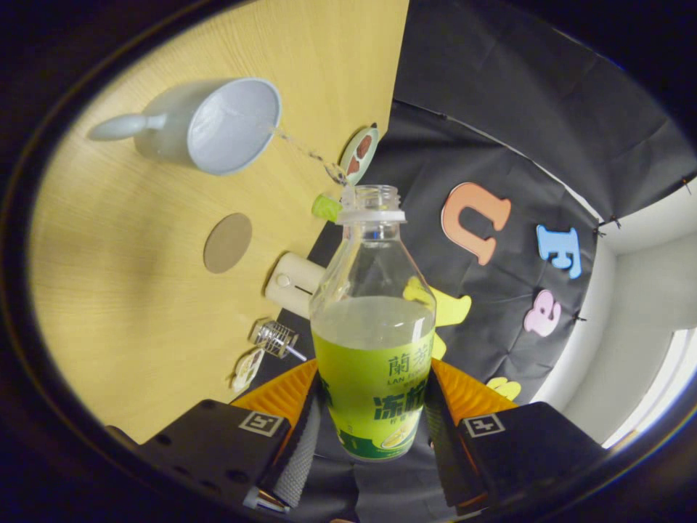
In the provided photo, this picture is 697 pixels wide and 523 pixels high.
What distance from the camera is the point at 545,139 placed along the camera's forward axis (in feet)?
1.91

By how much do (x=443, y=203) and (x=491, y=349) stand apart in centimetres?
68.6

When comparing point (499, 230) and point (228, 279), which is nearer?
point (228, 279)

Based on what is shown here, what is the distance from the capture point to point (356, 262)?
0.352 feet

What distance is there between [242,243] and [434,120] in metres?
0.93

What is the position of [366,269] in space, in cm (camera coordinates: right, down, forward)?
(0.8, 0.4, 10.5)

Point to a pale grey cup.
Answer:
[226,123]

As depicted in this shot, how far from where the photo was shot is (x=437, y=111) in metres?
0.76

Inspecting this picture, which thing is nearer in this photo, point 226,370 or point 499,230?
point 226,370

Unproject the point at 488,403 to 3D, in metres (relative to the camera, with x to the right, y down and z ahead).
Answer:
(0.060, 0.074, 0.071)

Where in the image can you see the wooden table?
[125,290]

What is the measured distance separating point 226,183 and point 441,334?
0.81 meters

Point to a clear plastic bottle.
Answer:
(372, 319)

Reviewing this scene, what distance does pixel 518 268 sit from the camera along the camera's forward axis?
76.4 cm

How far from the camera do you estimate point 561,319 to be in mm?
733

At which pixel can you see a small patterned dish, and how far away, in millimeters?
(360, 152), 652 millimeters

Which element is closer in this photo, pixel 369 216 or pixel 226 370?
pixel 369 216

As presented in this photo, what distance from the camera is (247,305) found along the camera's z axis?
0.58 m

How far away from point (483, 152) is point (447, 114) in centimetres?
25.5

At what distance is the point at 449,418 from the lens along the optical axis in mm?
68

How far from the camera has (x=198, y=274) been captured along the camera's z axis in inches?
13.04

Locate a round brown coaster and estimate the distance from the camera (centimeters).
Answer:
(227, 242), 37.9 centimeters
